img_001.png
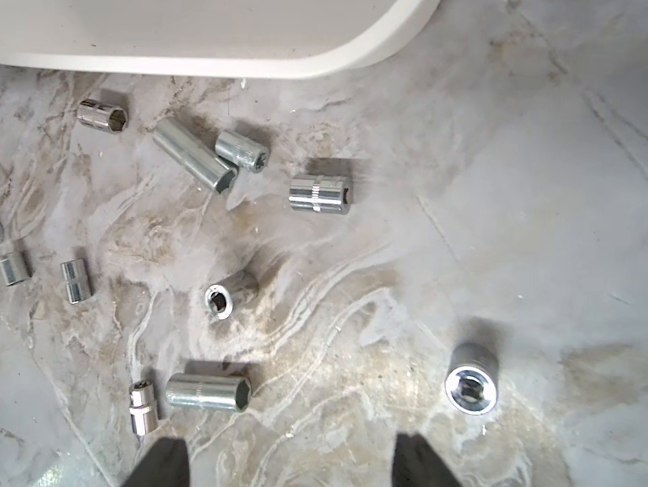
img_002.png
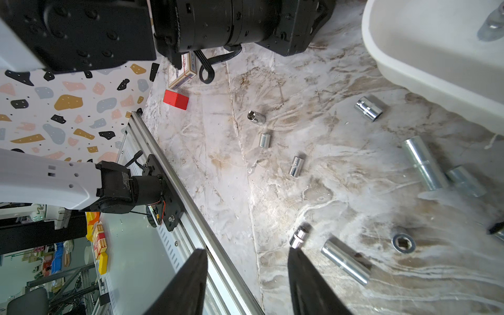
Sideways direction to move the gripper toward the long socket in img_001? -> Left.
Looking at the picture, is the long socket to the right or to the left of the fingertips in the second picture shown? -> Right.
